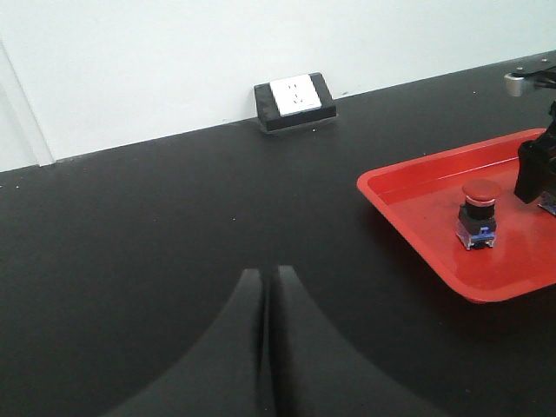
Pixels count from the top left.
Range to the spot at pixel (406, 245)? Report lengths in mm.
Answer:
Roughly 514 millimeters.
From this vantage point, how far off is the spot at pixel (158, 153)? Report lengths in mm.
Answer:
I'd estimate 830 millimeters.
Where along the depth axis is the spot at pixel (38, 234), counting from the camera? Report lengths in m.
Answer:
I'd estimate 0.643 meters.
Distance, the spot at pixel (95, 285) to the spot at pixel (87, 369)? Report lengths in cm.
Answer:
Best guess: 12.5 centimeters.
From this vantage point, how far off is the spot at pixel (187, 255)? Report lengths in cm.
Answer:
About 55.3 centimeters from the camera.
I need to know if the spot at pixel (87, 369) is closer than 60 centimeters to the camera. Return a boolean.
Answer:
true
